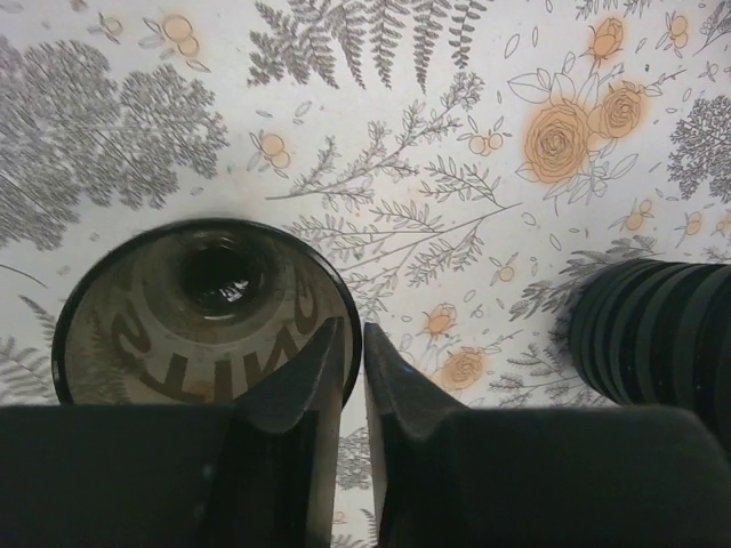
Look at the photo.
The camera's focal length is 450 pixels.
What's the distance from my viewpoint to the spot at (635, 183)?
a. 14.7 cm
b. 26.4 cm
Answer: b. 26.4 cm
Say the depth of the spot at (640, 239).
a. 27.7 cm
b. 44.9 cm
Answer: a. 27.7 cm
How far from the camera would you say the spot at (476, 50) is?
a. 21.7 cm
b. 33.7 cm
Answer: a. 21.7 cm
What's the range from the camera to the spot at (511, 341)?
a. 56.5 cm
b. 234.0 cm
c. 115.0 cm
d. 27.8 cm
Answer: d. 27.8 cm
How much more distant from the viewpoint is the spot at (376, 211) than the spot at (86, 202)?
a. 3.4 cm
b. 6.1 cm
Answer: a. 3.4 cm
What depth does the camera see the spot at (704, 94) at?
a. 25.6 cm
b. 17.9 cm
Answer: a. 25.6 cm
